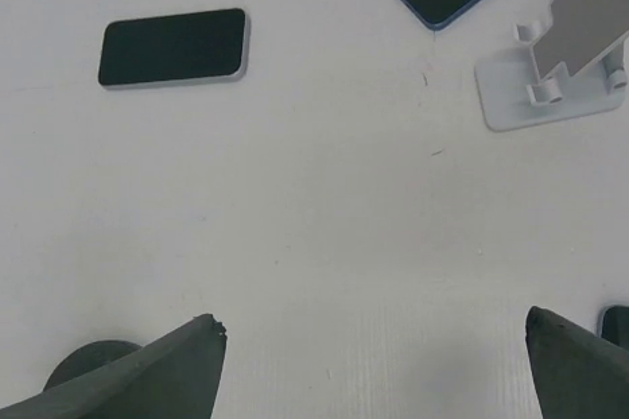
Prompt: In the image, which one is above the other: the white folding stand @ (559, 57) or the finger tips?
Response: the white folding stand @ (559, 57)

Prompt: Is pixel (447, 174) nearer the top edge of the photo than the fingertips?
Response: yes

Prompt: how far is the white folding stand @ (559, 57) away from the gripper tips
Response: 301 millimeters

